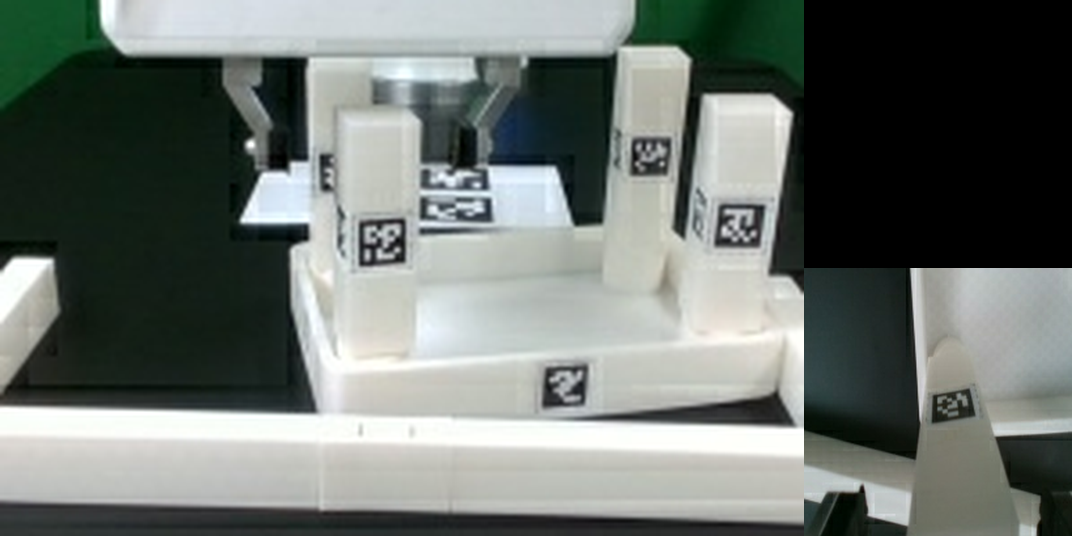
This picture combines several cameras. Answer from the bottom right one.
Of the point at <956, 430> and the point at <955, 356>, the more distant from the viewpoint is the point at <955, 356>.
Judging by eye, the leg at <956, 462> is eight centimetres from the camera.
The camera's distance to the point at <956, 441> comes out to eight centimetres.
In this image, the depth of the point at <888, 506> is roughly nineteen centimetres.
